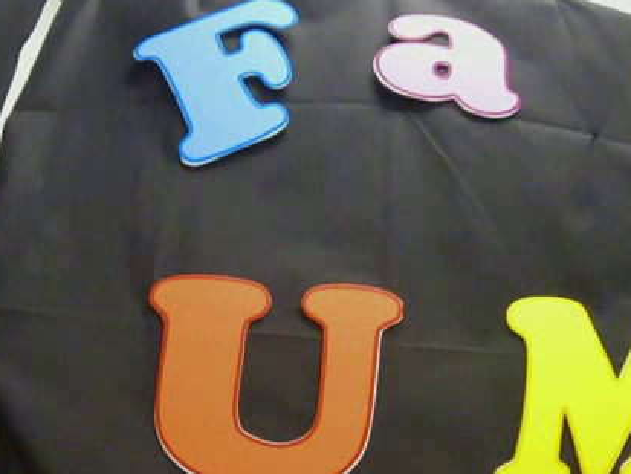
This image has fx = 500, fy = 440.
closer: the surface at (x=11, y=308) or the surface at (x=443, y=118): The surface at (x=11, y=308)
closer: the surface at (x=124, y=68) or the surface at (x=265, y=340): The surface at (x=265, y=340)
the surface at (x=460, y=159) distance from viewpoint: 0.68 metres
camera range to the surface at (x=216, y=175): 0.68 metres
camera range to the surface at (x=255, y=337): 0.59 metres
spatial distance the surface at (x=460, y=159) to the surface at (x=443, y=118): 0.08 metres
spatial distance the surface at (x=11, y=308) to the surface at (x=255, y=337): 0.35 metres
